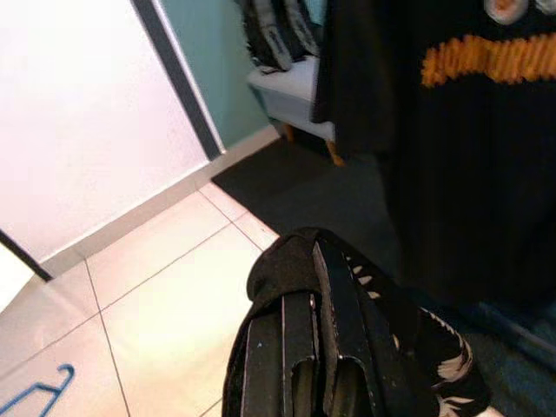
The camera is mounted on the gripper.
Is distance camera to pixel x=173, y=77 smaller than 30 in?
no
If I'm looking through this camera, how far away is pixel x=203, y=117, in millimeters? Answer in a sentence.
Relative to the camera, pixel x=203, y=117 sits at a depth of 1392 mm.
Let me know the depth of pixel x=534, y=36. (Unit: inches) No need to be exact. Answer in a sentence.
From the viewpoint of this photo, pixel x=534, y=36 is 13 in away.
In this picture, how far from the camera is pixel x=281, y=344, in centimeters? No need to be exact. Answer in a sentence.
The camera is separated from pixel x=281, y=344 by 7 cm.
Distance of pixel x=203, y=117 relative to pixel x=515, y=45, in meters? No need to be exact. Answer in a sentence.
The distance from pixel x=515, y=45 to pixel x=203, y=117 is 1.18 m.
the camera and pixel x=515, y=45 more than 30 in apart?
no
